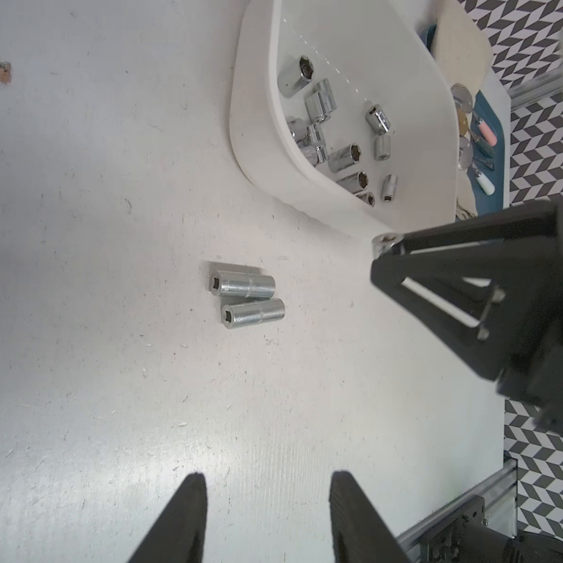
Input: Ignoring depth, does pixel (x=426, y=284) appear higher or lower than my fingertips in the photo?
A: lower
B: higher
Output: B
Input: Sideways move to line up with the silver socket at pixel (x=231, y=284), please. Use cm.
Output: 1.1 centimeters to the left
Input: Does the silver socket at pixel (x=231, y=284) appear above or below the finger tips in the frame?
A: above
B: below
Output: A
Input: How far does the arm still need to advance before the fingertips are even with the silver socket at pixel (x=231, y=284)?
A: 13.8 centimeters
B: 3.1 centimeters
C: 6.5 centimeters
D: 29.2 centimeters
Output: A
